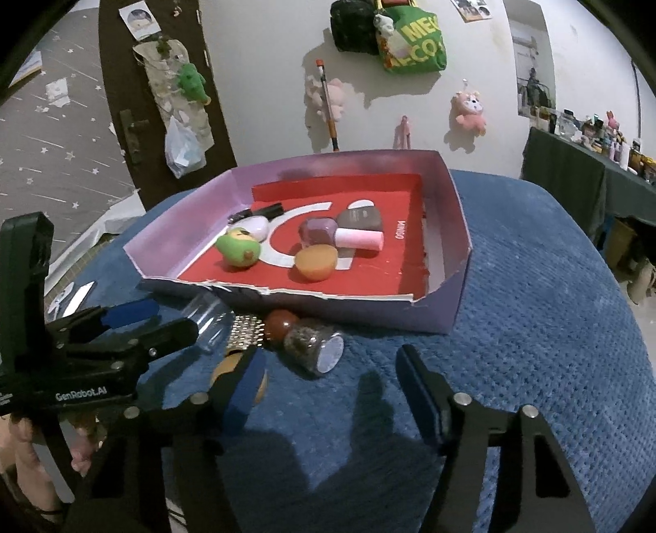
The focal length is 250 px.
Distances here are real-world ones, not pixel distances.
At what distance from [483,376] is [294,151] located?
1519mm

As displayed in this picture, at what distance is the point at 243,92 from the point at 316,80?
0.453 metres

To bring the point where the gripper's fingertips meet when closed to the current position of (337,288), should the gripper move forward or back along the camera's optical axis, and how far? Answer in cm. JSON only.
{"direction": "forward", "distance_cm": 7.3}

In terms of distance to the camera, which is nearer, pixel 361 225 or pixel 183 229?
pixel 361 225

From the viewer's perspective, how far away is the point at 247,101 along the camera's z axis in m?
1.141

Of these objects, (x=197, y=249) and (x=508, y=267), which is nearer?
(x=508, y=267)

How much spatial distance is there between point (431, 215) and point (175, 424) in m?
0.285

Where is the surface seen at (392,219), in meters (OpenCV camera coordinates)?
(0.070, -0.072, 0.266)

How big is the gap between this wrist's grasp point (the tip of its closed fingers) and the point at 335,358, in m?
0.021

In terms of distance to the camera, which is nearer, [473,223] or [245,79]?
[473,223]

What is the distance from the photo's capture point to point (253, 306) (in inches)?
7.04

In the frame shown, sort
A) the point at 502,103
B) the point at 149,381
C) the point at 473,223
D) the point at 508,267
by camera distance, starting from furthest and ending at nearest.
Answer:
the point at 502,103
the point at 473,223
the point at 508,267
the point at 149,381

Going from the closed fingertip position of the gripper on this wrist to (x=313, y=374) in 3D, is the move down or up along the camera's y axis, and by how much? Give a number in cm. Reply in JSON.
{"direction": "down", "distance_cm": 1.9}

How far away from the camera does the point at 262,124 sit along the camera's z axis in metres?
1.241

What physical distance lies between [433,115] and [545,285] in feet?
4.277

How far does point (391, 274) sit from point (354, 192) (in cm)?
16.9

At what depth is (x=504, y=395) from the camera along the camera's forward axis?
0.362ft

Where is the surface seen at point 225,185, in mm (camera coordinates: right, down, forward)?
(-163, -157, 352)

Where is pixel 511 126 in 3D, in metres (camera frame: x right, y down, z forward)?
(1.023, -0.884, 0.913)

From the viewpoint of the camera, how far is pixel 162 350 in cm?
11.7

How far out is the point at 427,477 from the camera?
90 mm

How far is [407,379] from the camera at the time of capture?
0.098 meters

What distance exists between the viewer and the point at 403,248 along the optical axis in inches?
8.74

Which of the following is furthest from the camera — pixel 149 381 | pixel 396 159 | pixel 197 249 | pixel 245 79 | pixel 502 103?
pixel 245 79

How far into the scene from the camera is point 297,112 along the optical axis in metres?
1.169

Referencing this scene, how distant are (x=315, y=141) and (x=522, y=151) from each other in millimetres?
1238

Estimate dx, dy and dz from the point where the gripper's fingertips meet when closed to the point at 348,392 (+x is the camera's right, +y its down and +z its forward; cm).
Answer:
(1.0, 2.6, 0.8)
